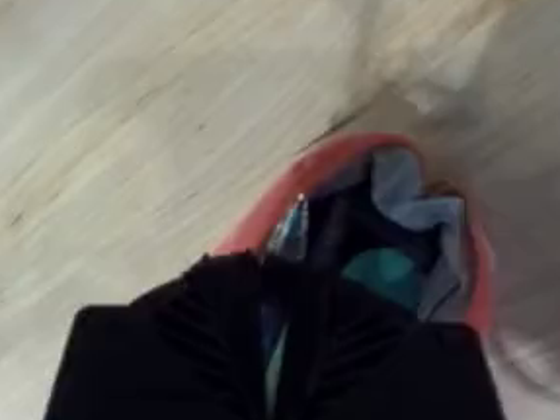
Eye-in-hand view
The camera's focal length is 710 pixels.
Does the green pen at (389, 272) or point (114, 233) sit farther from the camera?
Point (114, 233).
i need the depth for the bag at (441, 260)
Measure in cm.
Roughly 25.4 centimetres.
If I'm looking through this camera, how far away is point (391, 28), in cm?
Roughly 27.3 centimetres.
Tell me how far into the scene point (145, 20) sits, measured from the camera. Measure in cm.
Roughly 31.0 centimetres.
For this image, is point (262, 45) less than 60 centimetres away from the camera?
Yes.
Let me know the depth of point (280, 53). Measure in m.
Roughly 0.292 metres.
